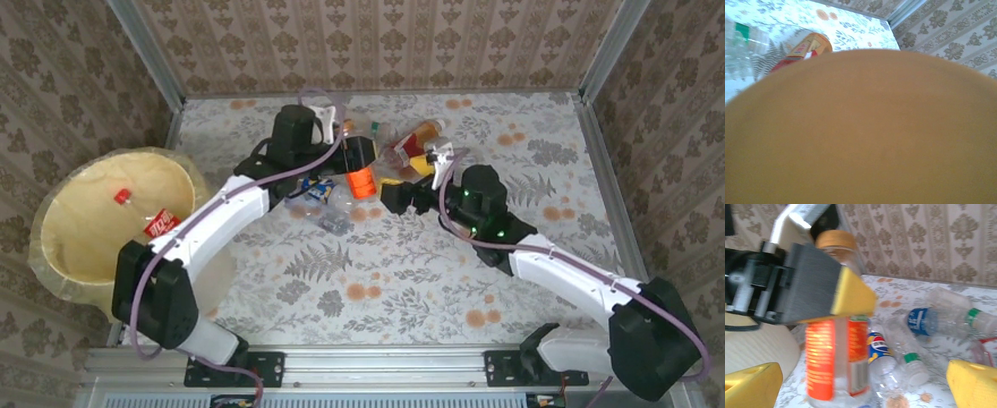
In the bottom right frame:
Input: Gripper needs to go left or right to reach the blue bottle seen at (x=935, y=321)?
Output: Right
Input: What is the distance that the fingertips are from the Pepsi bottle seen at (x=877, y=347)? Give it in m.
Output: 0.264 meters
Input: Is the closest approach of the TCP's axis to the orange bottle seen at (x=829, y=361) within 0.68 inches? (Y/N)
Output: N
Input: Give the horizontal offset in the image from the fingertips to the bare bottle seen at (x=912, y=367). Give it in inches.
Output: 3.6 inches to the right
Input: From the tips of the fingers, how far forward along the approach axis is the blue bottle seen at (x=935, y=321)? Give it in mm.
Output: 244 millimeters
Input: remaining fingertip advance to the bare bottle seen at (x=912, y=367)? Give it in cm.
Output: 15.6 centimeters
